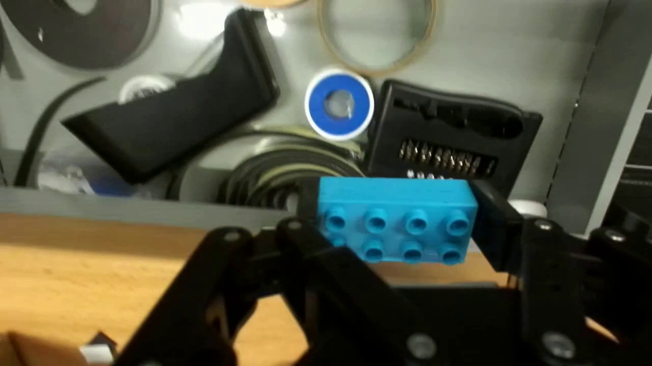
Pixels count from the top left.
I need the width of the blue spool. 0.062 metres
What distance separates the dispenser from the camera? 0.334 metres.
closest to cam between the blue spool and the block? The block is the nearer one.
